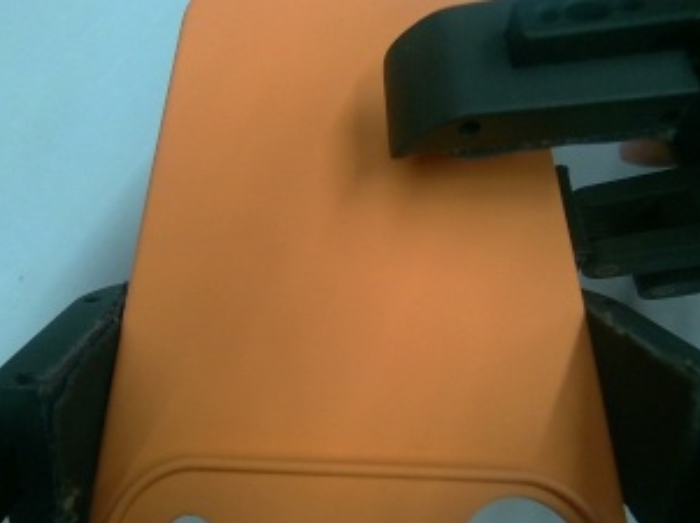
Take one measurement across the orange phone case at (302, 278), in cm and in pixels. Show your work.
Real size: about 6.7 cm
Edge pixels: (133, 278), (575, 278)
Apparent size = 575 - 133 = 442 px
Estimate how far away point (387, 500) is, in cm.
6.2
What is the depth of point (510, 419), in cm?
6.7
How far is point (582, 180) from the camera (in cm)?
19.6
